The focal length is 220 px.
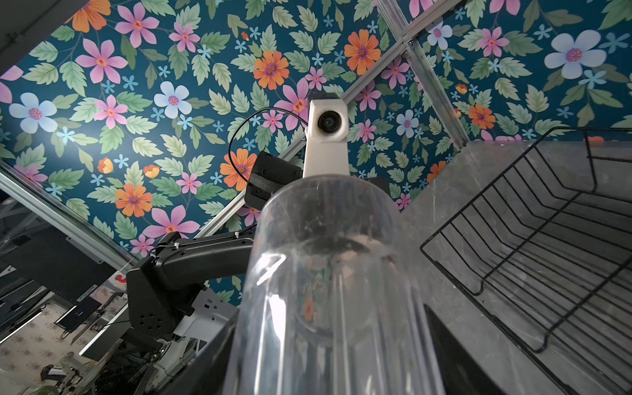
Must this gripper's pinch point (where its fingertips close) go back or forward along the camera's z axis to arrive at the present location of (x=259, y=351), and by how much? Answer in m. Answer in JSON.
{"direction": "back", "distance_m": 0.032}

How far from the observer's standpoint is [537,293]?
35.8 centimetres

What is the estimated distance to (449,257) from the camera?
1.680 ft

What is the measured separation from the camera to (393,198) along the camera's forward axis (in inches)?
32.25

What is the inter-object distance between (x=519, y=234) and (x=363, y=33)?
64.7cm

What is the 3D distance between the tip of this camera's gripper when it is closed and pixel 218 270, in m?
0.295

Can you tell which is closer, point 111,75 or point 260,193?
point 260,193

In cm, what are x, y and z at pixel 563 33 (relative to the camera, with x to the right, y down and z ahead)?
(43.6, -27.6, 41.4)

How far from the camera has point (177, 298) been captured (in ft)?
1.149

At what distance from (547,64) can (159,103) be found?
92.6 cm

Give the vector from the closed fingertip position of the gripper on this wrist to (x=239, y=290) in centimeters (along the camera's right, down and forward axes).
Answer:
(-30.0, 26.2, 64.1)

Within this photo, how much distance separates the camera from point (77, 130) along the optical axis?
22.08 inches

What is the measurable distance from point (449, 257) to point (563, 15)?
479 millimetres

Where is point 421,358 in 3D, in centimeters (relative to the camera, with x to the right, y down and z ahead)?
(2.6, 4.5, 6.4)

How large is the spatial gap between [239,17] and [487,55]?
0.653 meters

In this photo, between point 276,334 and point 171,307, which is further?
point 171,307

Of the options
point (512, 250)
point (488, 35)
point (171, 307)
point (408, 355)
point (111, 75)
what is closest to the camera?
point (408, 355)

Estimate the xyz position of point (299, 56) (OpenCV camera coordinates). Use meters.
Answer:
(-0.092, -0.371, 0.654)

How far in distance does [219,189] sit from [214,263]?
393 mm

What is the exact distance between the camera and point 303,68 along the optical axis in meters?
0.664

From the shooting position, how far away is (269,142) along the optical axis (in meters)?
0.676

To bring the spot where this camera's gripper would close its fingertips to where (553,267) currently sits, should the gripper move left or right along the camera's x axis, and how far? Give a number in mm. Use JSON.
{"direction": "right", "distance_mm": 370}

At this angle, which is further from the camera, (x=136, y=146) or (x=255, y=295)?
(x=136, y=146)

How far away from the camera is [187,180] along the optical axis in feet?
2.107

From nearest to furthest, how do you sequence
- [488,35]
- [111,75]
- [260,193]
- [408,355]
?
1. [408,355]
2. [260,193]
3. [488,35]
4. [111,75]

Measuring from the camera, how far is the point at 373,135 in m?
0.759

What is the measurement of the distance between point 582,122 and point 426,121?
385 millimetres
